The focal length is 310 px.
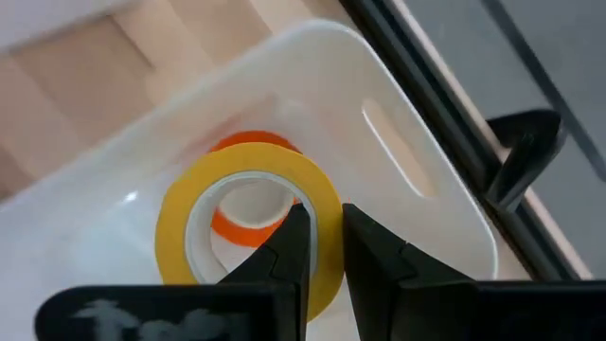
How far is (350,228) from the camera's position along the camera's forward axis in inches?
3.61

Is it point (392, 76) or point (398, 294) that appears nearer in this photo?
point (398, 294)

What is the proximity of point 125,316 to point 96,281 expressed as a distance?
6.80 inches

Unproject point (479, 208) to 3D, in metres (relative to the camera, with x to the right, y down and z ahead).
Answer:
(0.131, 0.028, 0.227)

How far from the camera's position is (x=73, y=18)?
0.171 meters

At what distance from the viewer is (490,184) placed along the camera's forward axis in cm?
21.4

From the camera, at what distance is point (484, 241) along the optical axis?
0.225 metres

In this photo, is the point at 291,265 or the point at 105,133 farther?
the point at 105,133

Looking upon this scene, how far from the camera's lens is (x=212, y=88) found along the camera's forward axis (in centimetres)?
18.4

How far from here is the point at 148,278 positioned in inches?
6.98

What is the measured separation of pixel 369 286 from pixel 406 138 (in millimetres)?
159

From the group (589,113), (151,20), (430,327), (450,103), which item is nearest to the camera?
(430,327)

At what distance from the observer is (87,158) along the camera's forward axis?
0.171m

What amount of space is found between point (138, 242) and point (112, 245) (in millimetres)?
14

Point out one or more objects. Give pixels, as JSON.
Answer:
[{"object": "yellow tape roll", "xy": [248, 223]}, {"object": "orange roll", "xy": [256, 137]}]

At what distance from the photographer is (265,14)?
0.206 metres

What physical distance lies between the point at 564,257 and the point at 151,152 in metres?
0.307

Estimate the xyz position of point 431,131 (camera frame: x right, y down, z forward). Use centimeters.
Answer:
(9.3, -2.8, 22.0)
